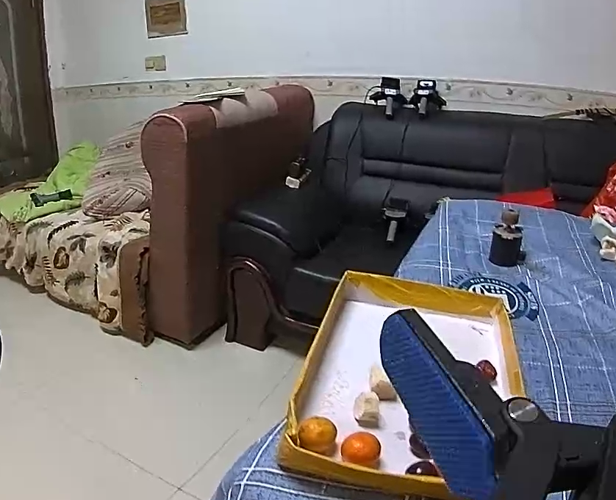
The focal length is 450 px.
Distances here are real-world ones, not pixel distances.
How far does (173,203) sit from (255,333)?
0.610m

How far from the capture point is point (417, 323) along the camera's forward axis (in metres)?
0.107

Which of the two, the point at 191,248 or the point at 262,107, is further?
the point at 262,107

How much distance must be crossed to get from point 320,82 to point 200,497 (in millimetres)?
1876

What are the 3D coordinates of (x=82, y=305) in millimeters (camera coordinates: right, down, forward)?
(-986, 271, 1837)

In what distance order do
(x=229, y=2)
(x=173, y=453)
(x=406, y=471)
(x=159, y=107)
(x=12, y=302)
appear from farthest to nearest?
(x=159, y=107), (x=229, y=2), (x=12, y=302), (x=173, y=453), (x=406, y=471)

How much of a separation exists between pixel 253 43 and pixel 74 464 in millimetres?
2105

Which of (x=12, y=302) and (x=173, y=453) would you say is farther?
(x=12, y=302)

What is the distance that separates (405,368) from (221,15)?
2517mm

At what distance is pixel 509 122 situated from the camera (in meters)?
1.737

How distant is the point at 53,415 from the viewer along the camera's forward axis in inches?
50.95

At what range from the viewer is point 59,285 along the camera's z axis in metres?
1.868

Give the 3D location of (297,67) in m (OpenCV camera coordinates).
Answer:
(-0.027, -0.912, 2.168)

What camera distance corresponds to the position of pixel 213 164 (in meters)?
1.520

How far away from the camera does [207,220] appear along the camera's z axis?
1575mm

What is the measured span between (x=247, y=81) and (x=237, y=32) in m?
0.280

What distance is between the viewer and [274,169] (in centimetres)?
190.8

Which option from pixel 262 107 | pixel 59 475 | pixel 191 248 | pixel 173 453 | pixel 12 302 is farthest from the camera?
pixel 12 302

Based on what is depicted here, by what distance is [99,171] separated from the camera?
2179 mm

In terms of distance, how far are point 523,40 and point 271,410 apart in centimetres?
180.7

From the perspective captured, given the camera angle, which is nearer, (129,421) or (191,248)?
(129,421)

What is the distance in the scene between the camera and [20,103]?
265.7cm

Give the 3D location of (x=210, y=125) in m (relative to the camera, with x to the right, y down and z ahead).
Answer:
(-0.318, -0.415, 1.439)
